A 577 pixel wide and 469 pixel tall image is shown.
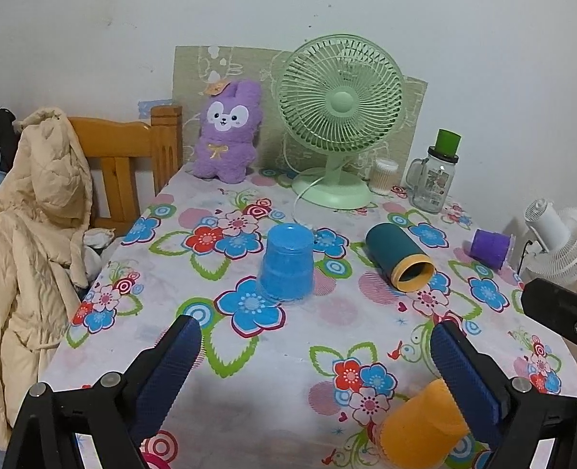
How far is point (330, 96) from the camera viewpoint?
1.394 ft

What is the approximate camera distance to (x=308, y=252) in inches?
12.93

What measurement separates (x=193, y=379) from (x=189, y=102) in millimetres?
599

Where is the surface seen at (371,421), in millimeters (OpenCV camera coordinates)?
(75, 177, 231)

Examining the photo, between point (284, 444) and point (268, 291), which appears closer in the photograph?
point (284, 444)

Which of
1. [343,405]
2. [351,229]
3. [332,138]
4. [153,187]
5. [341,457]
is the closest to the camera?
[341,457]

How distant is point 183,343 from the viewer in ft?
0.320

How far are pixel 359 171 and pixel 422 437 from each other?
640 mm

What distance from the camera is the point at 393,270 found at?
0.377m

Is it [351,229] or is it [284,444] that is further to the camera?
[351,229]

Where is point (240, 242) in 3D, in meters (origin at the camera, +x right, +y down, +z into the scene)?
(-0.073, 0.012, 0.449)

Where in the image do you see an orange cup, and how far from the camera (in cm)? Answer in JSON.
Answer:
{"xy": [420, 430], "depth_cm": 16.4}

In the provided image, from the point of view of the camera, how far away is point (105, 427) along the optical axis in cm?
5.1

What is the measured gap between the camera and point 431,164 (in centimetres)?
57.9

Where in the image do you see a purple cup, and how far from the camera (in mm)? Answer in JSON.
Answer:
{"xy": [490, 246], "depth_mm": 442}

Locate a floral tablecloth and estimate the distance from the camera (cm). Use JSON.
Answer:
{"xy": [261, 380], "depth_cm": 26.4}

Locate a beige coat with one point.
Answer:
(27,246)

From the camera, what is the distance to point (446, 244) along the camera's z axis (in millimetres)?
513

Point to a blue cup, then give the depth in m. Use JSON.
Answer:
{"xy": [286, 262], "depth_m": 0.323}

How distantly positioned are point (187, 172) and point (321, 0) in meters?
0.494

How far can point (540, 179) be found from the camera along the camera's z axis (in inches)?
27.57

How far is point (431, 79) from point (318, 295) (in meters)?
0.583
